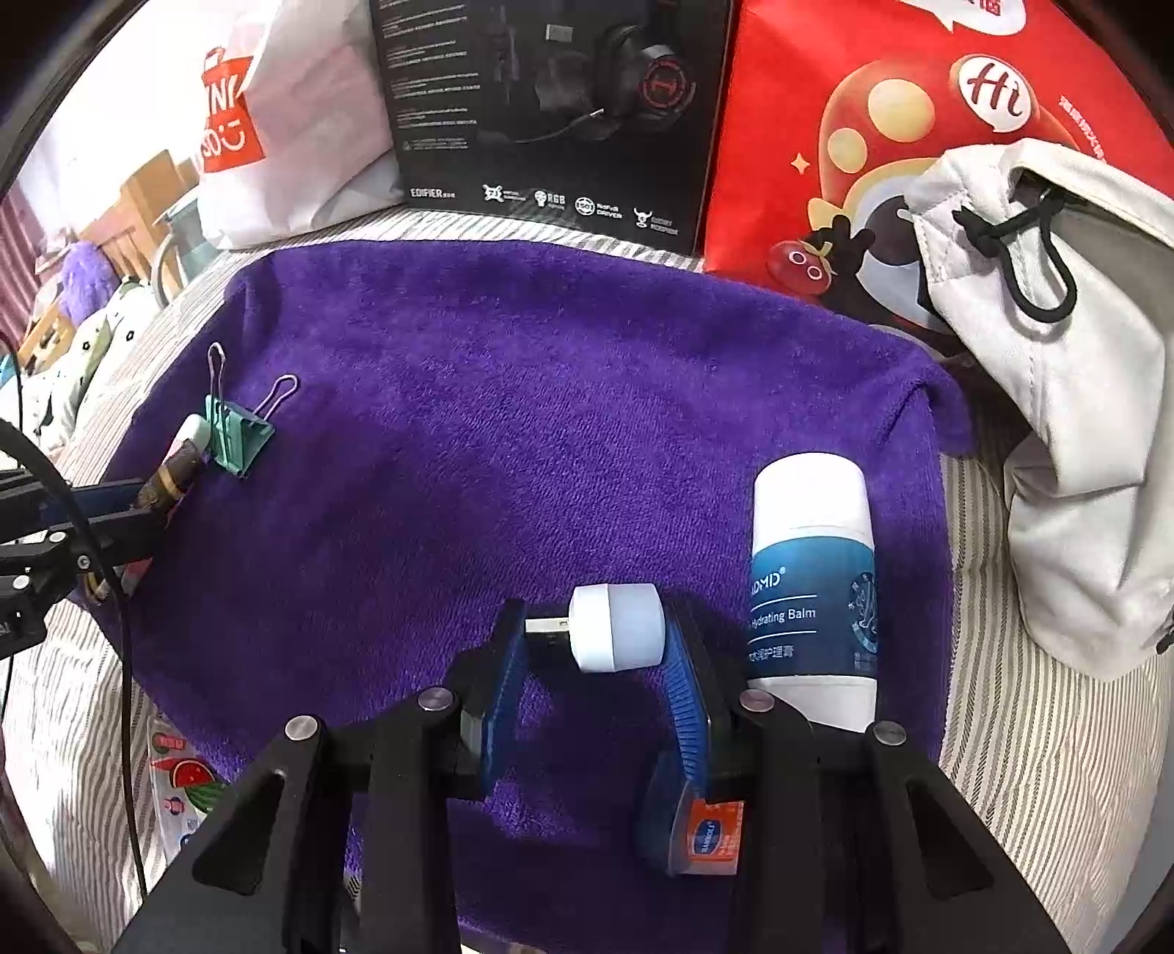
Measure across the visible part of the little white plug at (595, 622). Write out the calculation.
True size: about 2.1 cm
Opposite edges: (595, 585), (596, 671)
Size in pixels = sqrt((596 - 595)^2 + (671 - 585)^2) = 86 px
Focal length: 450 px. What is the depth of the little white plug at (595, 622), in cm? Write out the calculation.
Depth = focal length * true size / size in pixels = 450 * 2.1 / 86 = 11.0 cm
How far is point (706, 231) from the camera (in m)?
0.20
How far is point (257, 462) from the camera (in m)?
0.15
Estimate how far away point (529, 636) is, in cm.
11.0
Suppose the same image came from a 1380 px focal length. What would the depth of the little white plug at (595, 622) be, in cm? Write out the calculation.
Depth = focal length * true size / size in pixels = 1380 * 2.1 / 86 = 33.7 cm
